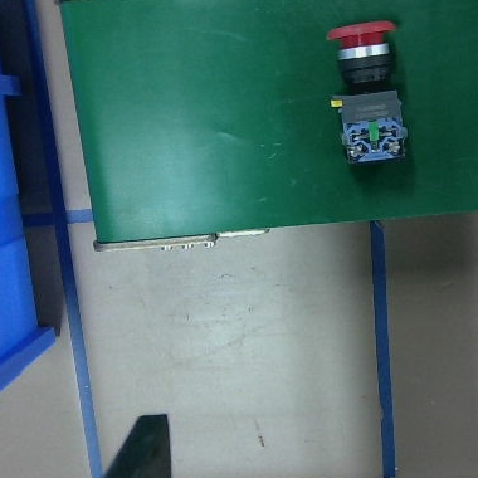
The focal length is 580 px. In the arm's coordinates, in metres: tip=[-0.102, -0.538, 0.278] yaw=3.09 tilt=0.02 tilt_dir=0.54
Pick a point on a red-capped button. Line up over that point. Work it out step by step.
Red-capped button: at (361, 34)
Spot straight below the gripper: (333, 245)
Offset right in the image ≈ 0.017 m
Offset up in the image ≈ 0.141 m
Image right, in the arm's axes = (cos(yaw), sin(yaw)) = (cos(3.09), sin(3.09)) = (-0.999, 0.052)
Image up, in the arm's axes = (-sin(yaw), cos(yaw)) = (-0.052, -0.999)
Move = offset right × image right + offset up × image up = 0.017 × (-0.999, 0.052) + 0.141 × (-0.052, -0.999) = (-0.024, -0.140) m
New position = tip + move = (-0.102, -0.538) + (-0.024, -0.140) = (-0.126, -0.678) m
Length of the move = √((-0.024)² + (-0.140)²) = 0.142 m
Already lined up (within 0.02 m)? 0.142 ≥ 0.02, so no
